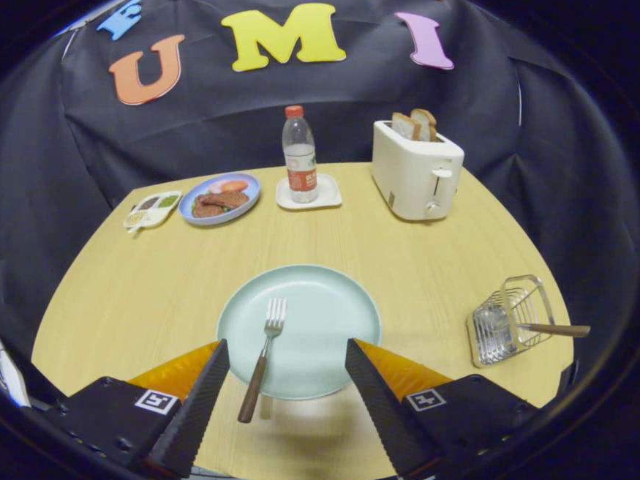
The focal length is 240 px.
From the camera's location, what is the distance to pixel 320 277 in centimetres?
32.9

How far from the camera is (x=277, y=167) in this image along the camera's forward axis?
67.1 centimetres

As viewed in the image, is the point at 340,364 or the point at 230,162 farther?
the point at 230,162

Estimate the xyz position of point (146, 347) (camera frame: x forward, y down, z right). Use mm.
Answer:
(239, 183, -247)

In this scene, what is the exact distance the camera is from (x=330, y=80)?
541 millimetres

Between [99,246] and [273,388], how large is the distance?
0.586 m

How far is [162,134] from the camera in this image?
0.587 meters

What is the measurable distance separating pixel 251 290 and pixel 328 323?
4.55 inches

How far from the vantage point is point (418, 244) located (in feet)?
1.308

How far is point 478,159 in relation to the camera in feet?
2.262

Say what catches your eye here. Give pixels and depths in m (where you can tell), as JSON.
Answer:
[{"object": "plate", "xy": [327, 304], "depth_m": 0.305}, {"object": "spoon", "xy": [556, 330]}]

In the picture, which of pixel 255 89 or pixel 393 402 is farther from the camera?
pixel 255 89

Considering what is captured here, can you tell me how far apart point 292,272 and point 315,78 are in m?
0.634

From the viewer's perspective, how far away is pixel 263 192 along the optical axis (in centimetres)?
55.4

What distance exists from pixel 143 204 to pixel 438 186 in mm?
714

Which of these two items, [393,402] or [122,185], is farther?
[122,185]

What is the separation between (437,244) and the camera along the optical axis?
1.304 ft

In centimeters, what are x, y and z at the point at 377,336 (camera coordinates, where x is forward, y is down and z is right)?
(25.1, 12.9, 7.1)
